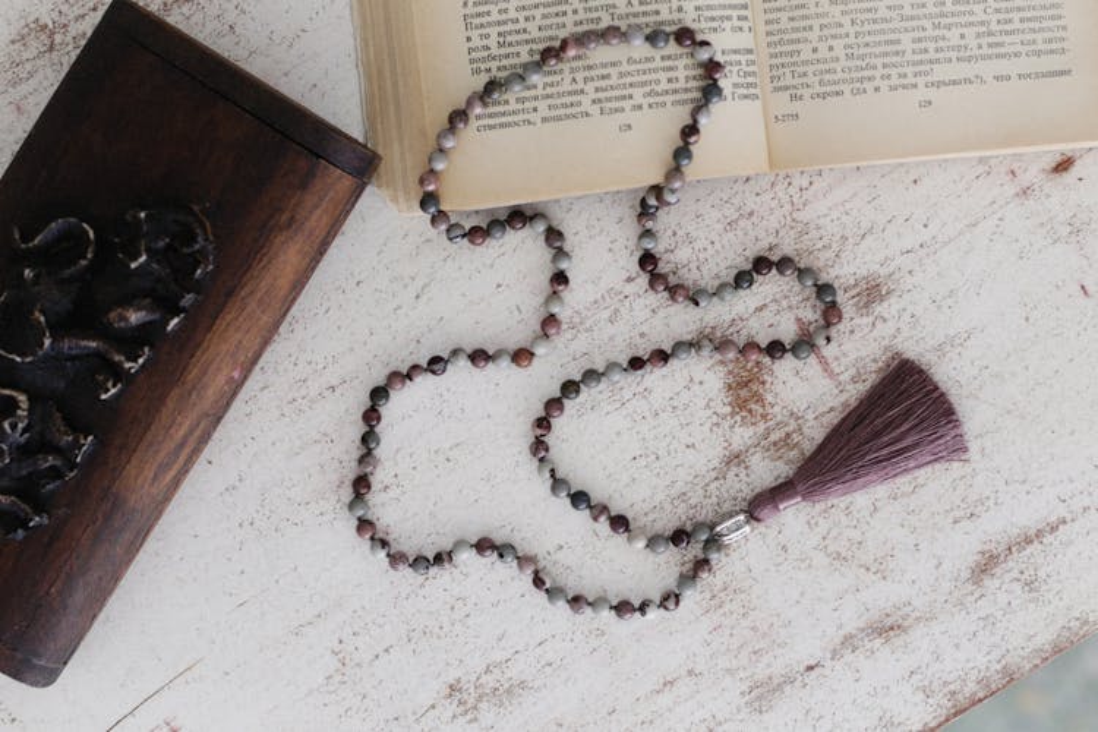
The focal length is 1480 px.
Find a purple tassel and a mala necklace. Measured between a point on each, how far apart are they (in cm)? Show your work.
Purple tassel: pixel (874, 444), depth ≈ 49.9 cm
Mala necklace: pixel (827, 473), depth ≈ 50.0 cm
Difference in the image plane ≈ 1.9 cm
Depth difference = 50.0 - 49.9 = 0.1 cm
Total distance = √(difference in the image plane² + depth difference²) = √(1.9² + 0.1²) = 1.9 cm
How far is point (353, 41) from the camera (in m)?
0.505
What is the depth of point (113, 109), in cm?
46.2
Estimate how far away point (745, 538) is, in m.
0.507
